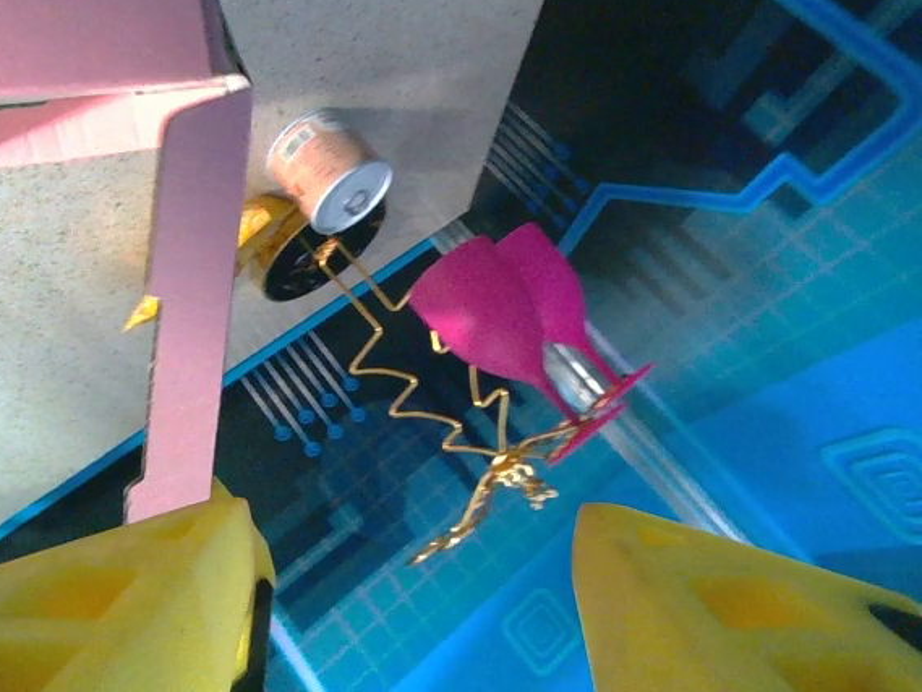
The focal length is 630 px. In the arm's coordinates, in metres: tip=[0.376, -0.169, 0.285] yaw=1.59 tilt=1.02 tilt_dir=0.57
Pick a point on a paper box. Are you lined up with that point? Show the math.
Paper box: pixel (31, 55)
Going straight down, the gripper lands at: (56, 84)
Error right in the image ≈ 0.000 m
Error up in the image ≈ 0.003 m
Image right, in the arm's axes = (cos(yaw), sin(yaw)) = (cos(1.59), sin(1.59)) = (-0.019, 1.000)
Image up, in the arm's axes = (-sin(yaw), cos(yaw)) = (-1.000, -0.019)
Move = error right * image right + error up * image up = 0.000 * (-0.019, 1.000) + 0.003 * (-1.000, -0.019) = (-0.003, 0.000) m
Target = tip + move = (0.376, -0.169) + (-0.003, 0.000) = (0.373, -0.169) m
Length of the move = sqrt((-0.003)^2 + 0.000^2) = 0.003 m
Lined up (within 0.02 m)? 0.003 < 0.02, so yes
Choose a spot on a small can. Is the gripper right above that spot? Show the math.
Small can: pixel (332, 174)
Going straight down, the gripper lands at: (56, 84)
Error right in the image ≈ 0.101 m
Error up in the image ≈ -0.311 m
Image right, in the arm's axes = (cos(yaw), sin(yaw)) = (cos(1.59), sin(1.59)) = (-0.019, 1.000)
Image up, in the arm's axes = (-sin(yaw), cos(yaw)) = (-1.000, -0.019)
Move = error right * image right + error up * image up = 0.101 * (-0.019, 1.000) + (-0.311) * (-1.000, -0.019) = (0.309, 0.107) m
Target = tip + move = (0.376, -0.169) + (0.309, 0.107) = (0.685, -0.062) m
Length of the move = sqrt(0.309^2 + 0.107^2) = 0.327 m
Lined up (within 0.02 m)? 0.327 >= 0.02, so no
